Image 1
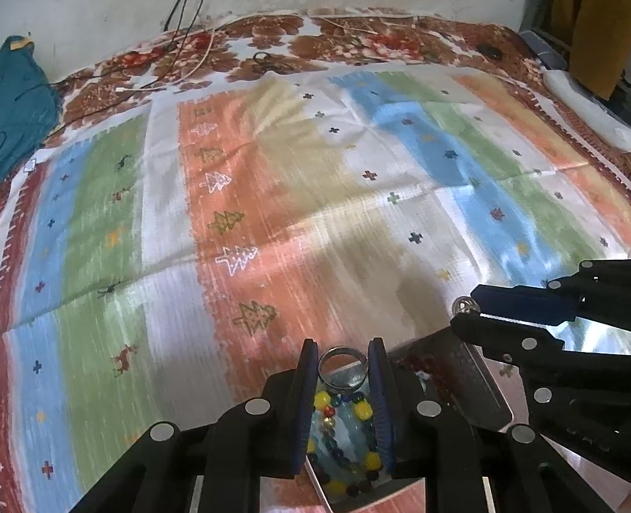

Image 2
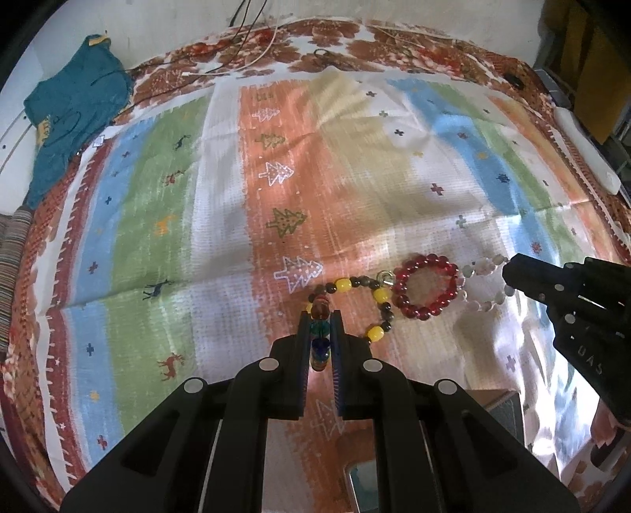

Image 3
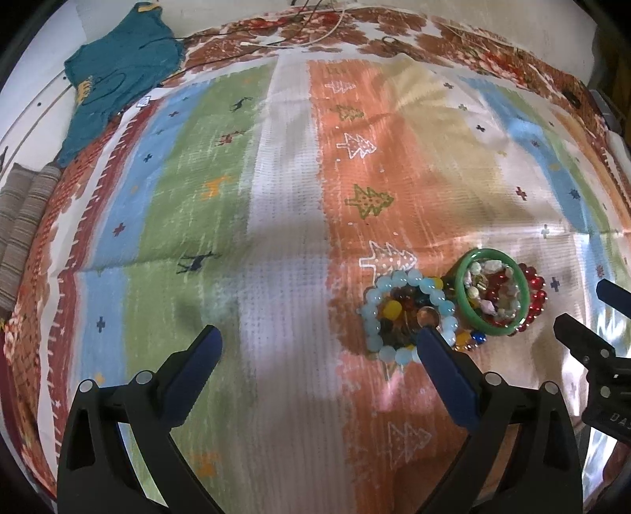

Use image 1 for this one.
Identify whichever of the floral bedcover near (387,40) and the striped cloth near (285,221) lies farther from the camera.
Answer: the floral bedcover
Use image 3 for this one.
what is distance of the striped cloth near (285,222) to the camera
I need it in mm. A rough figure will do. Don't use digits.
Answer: one hundred ninety-two millimetres
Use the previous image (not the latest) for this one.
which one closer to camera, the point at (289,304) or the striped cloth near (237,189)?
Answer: the point at (289,304)
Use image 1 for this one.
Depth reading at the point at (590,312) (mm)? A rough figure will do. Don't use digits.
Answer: one hundred six millimetres
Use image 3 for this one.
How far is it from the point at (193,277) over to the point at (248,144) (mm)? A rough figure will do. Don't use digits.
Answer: one hundred fifty-three millimetres
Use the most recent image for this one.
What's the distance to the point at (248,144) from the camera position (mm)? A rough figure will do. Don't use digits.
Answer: two hundred thirty-three millimetres
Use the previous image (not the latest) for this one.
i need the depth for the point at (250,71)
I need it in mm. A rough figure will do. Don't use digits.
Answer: four hundred six millimetres
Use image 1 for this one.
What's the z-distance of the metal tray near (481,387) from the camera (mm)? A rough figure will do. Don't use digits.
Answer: one hundred ninety millimetres
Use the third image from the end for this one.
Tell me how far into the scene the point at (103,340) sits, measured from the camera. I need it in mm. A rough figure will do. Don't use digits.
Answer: two hundred fifty-one millimetres
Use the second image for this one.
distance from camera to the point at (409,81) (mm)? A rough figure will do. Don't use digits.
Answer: four hundred fourteen millimetres
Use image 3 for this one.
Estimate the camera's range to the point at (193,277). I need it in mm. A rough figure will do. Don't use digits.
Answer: one hundred sixty-seven millimetres
